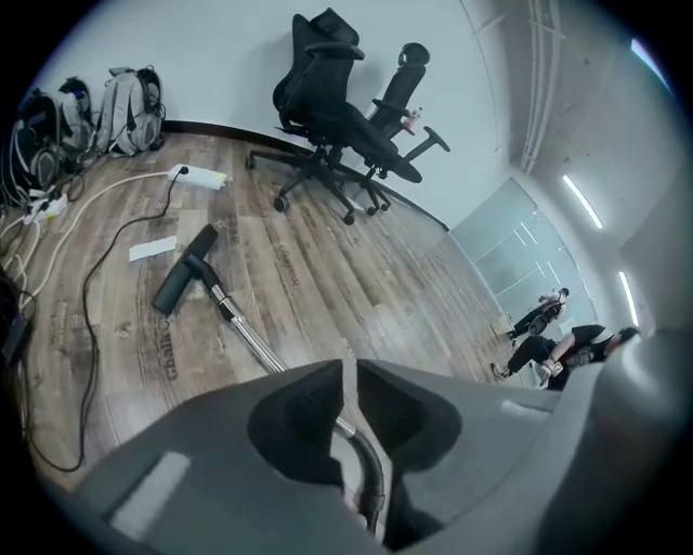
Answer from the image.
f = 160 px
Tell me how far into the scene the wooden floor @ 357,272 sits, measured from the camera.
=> about 72.7 centimeters
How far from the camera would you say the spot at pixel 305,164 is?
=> about 78.2 centimeters
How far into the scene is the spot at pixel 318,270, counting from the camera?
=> about 60.0 centimeters
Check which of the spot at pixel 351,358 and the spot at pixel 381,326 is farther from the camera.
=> the spot at pixel 381,326
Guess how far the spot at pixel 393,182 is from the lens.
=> about 207.4 centimeters
